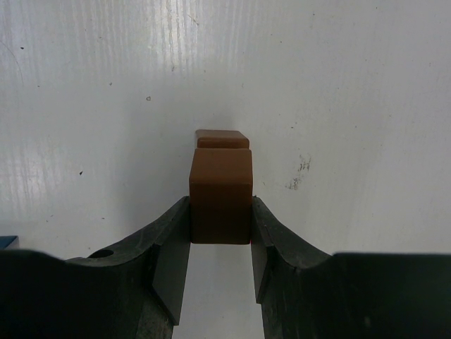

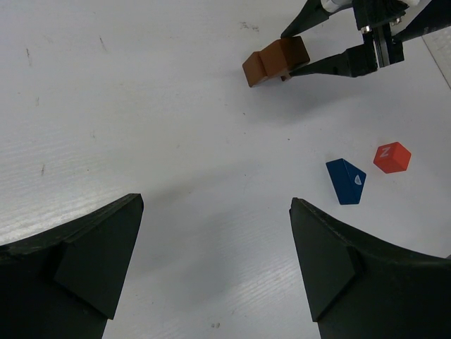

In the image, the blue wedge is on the right.
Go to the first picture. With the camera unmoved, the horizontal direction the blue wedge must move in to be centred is right.
